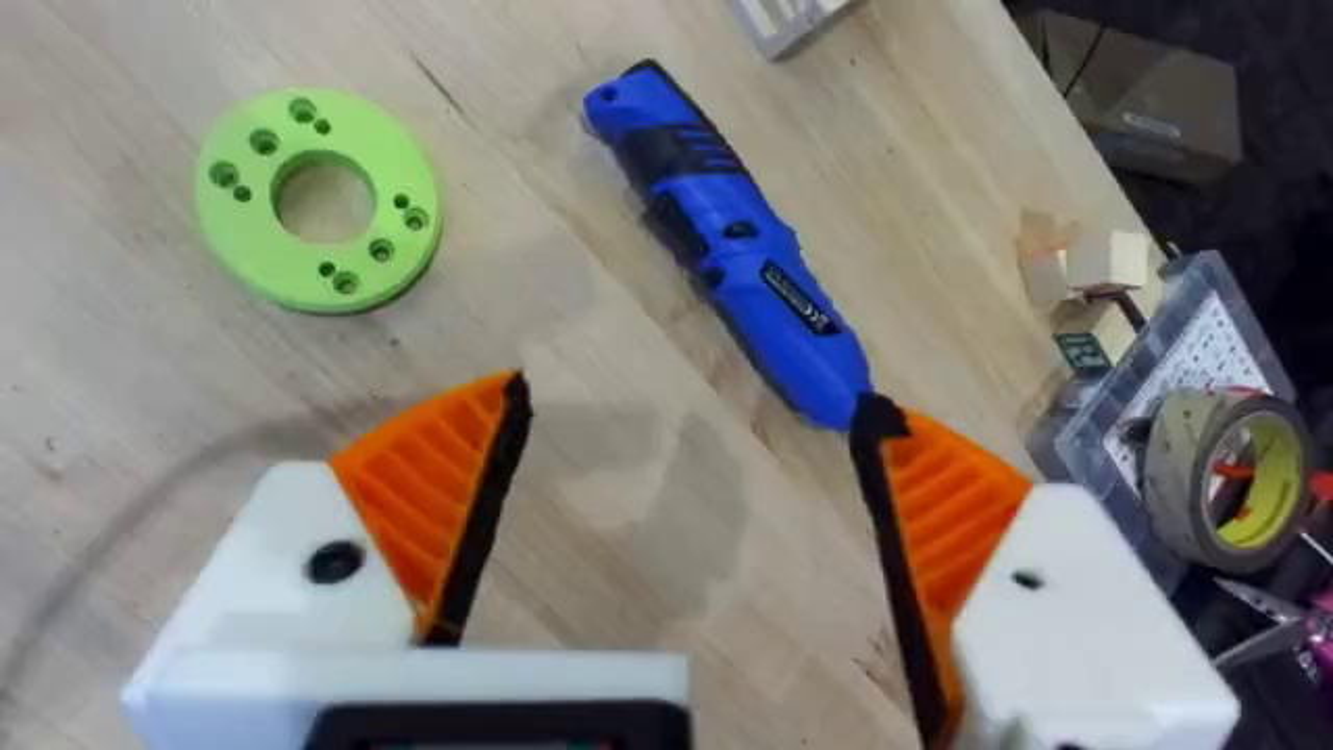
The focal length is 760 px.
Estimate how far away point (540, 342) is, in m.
0.35
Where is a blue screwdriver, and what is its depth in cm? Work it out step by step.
Position in the image: (727, 219)
Edge pixels: (691, 280), (775, 217)
Apparent size = √((775 − 691)² + (280 − 217)²) = 105 px
Physical size ≈ 4.9 cm
Depth = focal length × physical size / apparent size = 760 × 4.9 / 105 = 35.5 cm
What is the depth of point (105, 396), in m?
0.28
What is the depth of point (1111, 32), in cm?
164.1
